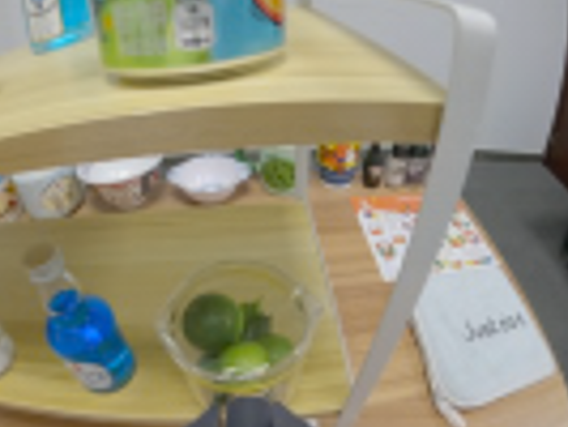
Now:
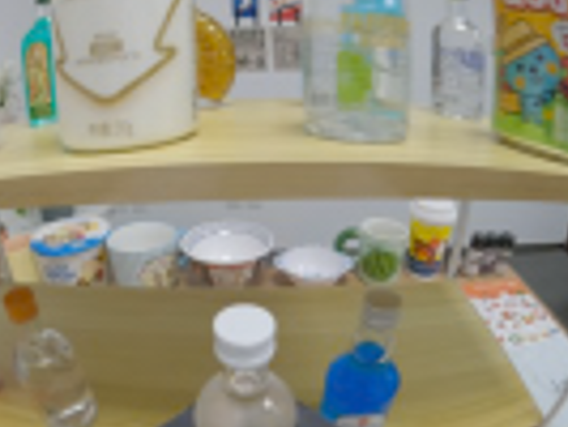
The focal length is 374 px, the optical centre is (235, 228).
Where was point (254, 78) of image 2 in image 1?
out of view
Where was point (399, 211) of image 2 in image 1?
hidden
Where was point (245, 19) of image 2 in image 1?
out of view
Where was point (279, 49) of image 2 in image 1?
out of view
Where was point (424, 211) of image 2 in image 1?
hidden
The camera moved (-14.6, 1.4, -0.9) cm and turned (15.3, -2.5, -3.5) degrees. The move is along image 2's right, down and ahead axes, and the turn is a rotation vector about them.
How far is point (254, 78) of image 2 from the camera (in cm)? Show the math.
In image 1: out of view, so can't triangulate
Estimated depth ≈ 177.8 cm
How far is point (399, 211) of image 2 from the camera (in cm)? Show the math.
In image 1: hidden, so can't triangulate
Estimated depth ≈ 206.0 cm
